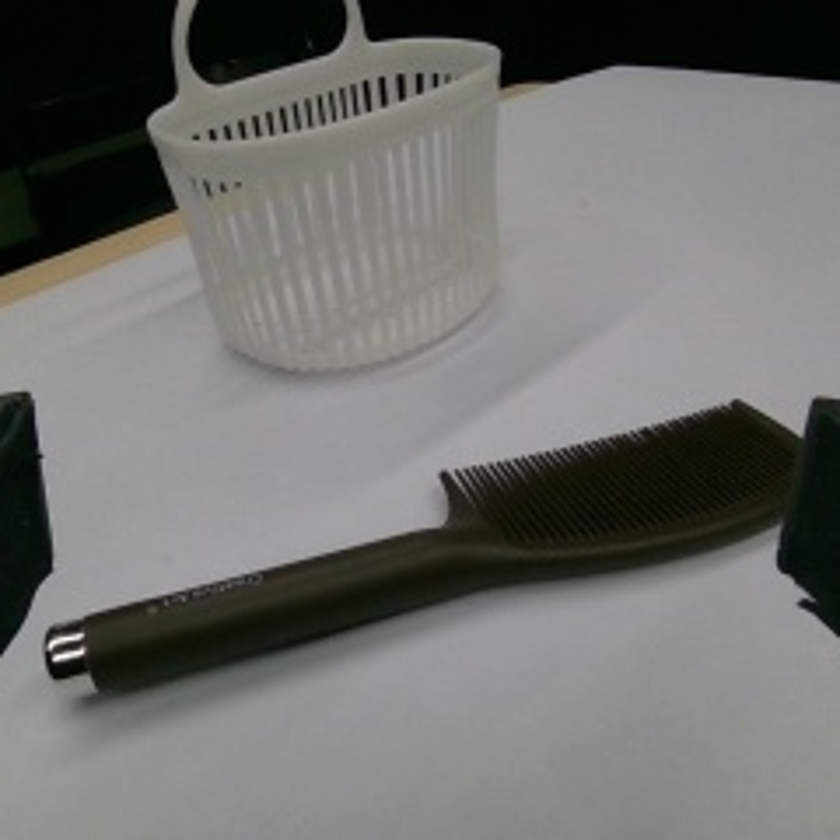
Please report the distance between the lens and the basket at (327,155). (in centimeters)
23.7 centimeters.
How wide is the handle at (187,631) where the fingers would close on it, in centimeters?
1.9 centimeters.
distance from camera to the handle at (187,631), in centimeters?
18.2 centimeters.
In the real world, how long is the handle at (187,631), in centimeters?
10.9 centimeters.
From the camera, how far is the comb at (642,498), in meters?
0.213 meters.
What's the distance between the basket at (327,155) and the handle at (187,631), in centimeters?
14.8 centimeters.
